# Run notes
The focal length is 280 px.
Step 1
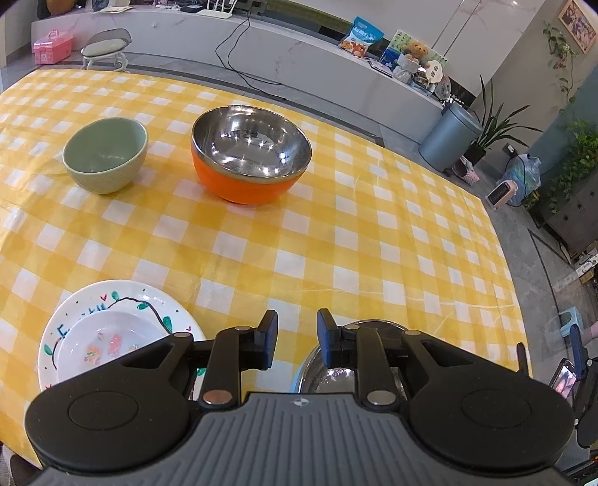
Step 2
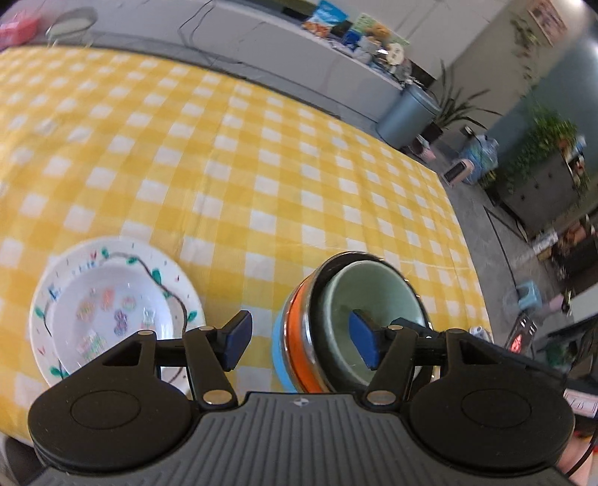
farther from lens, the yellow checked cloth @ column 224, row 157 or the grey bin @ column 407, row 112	The grey bin.
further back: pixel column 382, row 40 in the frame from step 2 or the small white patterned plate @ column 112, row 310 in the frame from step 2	Pixel column 382, row 40 in the frame from step 2.
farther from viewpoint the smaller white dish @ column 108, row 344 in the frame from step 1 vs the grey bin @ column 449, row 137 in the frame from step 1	The grey bin.
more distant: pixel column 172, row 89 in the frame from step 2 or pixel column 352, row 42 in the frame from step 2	Pixel column 352, row 42 in the frame from step 2.
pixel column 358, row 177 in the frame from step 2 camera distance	438 millimetres.
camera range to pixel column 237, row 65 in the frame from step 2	1248 millimetres.
